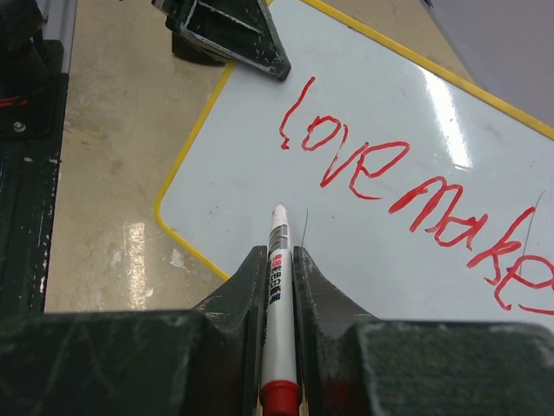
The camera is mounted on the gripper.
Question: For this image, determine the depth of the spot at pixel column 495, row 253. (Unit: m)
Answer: about 0.206 m

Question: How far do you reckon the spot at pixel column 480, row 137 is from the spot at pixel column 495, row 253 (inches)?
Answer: about 2.9 in

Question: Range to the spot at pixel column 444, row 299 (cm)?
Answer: about 21.1 cm

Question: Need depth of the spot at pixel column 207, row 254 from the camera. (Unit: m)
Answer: about 0.261 m

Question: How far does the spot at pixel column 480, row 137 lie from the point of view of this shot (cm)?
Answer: about 20.8 cm

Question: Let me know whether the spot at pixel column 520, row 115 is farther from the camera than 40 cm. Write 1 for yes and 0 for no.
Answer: 0

